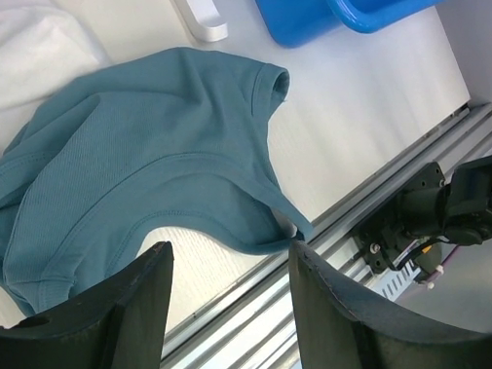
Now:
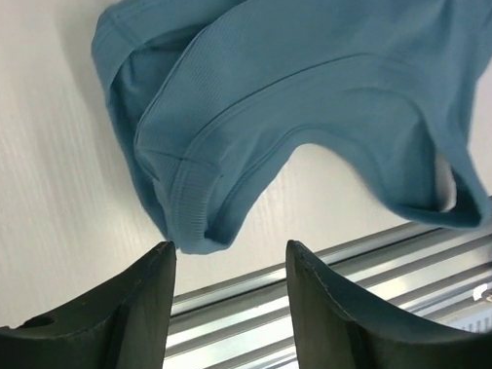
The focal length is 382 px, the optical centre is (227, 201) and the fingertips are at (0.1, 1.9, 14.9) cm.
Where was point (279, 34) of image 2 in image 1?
[88, 169]
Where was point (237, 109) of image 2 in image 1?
[77, 229]
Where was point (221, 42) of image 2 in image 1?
[46, 189]
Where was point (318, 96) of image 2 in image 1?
[137, 198]
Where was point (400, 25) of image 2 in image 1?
[180, 130]
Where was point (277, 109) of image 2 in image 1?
[108, 218]
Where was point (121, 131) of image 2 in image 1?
out of view
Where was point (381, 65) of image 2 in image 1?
[179, 159]
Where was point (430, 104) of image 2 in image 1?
[232, 170]
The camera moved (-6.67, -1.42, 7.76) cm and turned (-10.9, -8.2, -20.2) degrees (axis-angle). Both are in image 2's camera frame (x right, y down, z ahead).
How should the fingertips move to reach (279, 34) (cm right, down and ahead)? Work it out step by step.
In image 1: (88, 169)
Lens distortion: small
Corrected for the turn = (88, 169) rotated by (10.9, 8.2, 20.2) degrees = (174, 60)
Shift in x = 174 − 279 = -105 px
Pixels from centre = 174 − 227 = -53 px
Depth = (focal length × move right − pixels from centre × move ahead) / shift = (382 × (-6.67) − (-53) × 7.76) / (-105) = (-2547.94 − (-411.28)) / (-105) = -2136.66 / (-105) = 20.3 cm
Right of the camera = (x − centre x) × depth / focal length = (279 − 227) × 20.3 / 382 = 2.8 cm
Down from the camera = (y − centre y) × depth / focal length = (34 − 201) × 20.3 / 382 = -8.9 cm
From the fingertips = (right, down, depth) − fingertips = (2.8, -8.9, 20.3) − (0.1, 1.9, 14.9) = (2.7, -10.8, 5.4) cm
Between the fingers? no
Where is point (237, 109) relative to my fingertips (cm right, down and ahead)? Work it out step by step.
In image 1: (77, 229)
Lens distortion: small
Corrected for the turn = (77, 229) rotated by (10.9, 8.2, 20.2) degrees = (146, 115)
Shift in x = 146 − 237 = -91 px
Pixels from centre = 146 − 227 = -81 px
Depth = (focal length × move right − pixels from centre × move ahead) / shift = (382 × (-6.67) − (-81) × 7.76) / (-91) = (-2547.94 − (-628.56)) / (-91) = -1919.38 / (-91) = 21.1 cm
Right of the camera = (x − centre x) × depth / focal length = (237 − 227) × 21.1 / 382 = 0.6 cm
Down from the camera = (y − centre y) × depth / focal length = (109 − 201) × 21.1 / 382 = -5.1 cm
From the fingertips = (right, down, depth) − fingertips = (0.6, -5.1, 21.1) − (0.1, 1.9, 14.9) = (0.5, -7.0, 6.2) cm
Between the fingers? no
